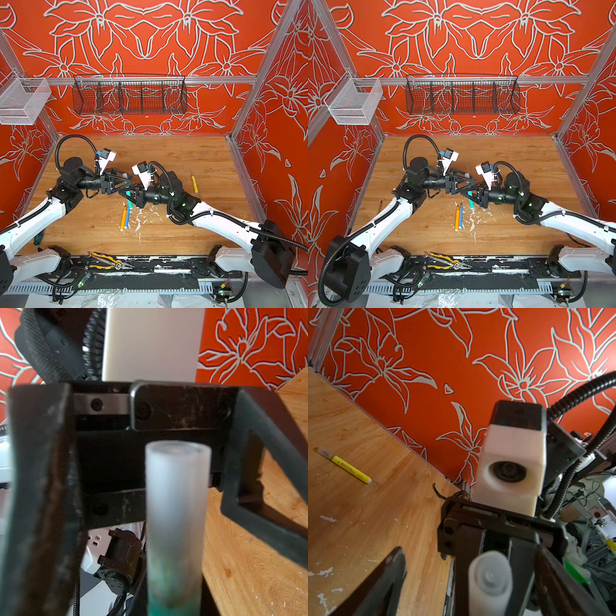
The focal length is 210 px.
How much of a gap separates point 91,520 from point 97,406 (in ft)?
0.16

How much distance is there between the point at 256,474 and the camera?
104 mm

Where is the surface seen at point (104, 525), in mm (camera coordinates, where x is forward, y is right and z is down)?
(106, -24, 29)

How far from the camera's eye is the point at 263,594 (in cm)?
29.9

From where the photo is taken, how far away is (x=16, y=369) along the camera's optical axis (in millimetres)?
545

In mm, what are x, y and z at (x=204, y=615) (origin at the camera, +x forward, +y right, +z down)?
(66, 17, 46)

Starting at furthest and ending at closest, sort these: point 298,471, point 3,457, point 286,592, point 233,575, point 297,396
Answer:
point 297,396 > point 233,575 > point 286,592 > point 3,457 > point 298,471

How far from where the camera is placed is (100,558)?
36.7 cm

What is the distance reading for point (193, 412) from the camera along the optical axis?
9.8cm

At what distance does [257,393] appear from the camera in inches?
3.81

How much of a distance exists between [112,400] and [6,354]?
59.7 centimetres

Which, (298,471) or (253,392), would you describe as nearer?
(298,471)

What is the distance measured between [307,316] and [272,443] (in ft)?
2.48

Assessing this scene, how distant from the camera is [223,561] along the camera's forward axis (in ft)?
1.24

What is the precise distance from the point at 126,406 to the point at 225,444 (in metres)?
0.06

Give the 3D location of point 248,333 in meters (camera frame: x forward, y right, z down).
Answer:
(0.571, 0.278, -0.355)

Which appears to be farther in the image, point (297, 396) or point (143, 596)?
point (297, 396)

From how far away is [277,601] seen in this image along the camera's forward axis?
0.28 metres

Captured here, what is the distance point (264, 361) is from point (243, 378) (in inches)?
3.21

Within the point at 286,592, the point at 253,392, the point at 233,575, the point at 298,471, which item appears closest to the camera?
the point at 298,471

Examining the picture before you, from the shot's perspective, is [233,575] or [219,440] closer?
[219,440]

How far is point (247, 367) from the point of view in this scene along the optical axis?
610 millimetres

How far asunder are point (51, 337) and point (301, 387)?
62.1 cm
